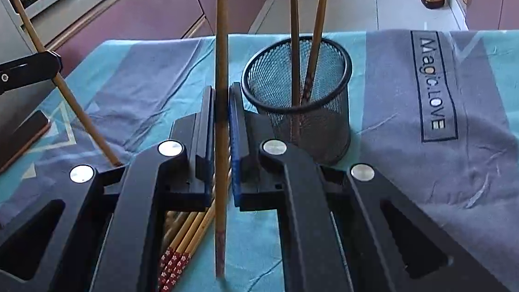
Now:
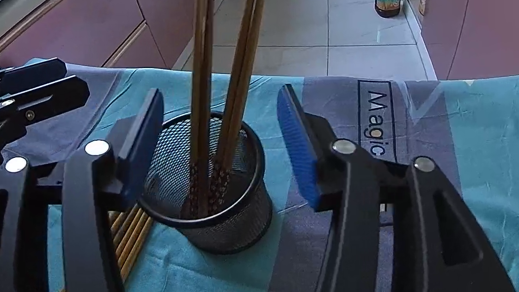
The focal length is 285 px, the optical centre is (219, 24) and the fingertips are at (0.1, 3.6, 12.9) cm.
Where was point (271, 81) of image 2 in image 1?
[339, 35]
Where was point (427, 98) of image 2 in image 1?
[468, 42]
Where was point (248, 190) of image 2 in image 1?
[339, 85]
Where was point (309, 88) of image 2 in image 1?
[371, 38]
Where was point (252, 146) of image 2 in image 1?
[340, 57]
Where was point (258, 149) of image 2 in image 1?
[346, 57]
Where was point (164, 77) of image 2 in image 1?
[244, 41]
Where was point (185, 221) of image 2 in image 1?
[288, 108]
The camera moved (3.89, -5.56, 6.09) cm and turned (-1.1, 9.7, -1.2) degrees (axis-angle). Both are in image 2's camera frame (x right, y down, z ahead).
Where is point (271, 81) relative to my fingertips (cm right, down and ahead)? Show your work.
Same point in image 1: (339, 35)
Lens distortion: small
With the camera's turn undone = (339, 35) rotated by (1.1, -9.7, 1.2) degrees = (285, 31)
Shift in y = 31 - 81 = -50 px
Pixels from centre = 31 - 24 = 7 px
Depth = (focal length * move down - pixels from centre * move ahead) / shift = (285 * (-5.56) - 7 * 6.09) / (-50) = (-1584.6 - 42.63) / (-50) = -1627.23 / (-50) = 32.5 cm
Right of the camera: about 6.1 cm
Down from the camera: about 6.7 cm
From the fingertips = (right, down, depth) - fingertips = (6.1, 6.7, 32.5) - (0.1, 3.6, 12.9) = (6.0, 3.1, 19.6) cm
Between the fingers? no
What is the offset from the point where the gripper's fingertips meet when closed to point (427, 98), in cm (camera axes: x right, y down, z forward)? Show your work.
Same point in image 1: (468, 42)
Lens distortion: too large to triangulate
Depth by eye: about 24.0 cm
Right of the camera: about 22.6 cm
Down from the camera: about 8.0 cm
From the fingertips = (right, down, depth) - fingertips = (22.6, 8.0, 24.0) - (0.1, 3.6, 12.9) = (22.5, 4.4, 11.1) cm
Between the fingers? no
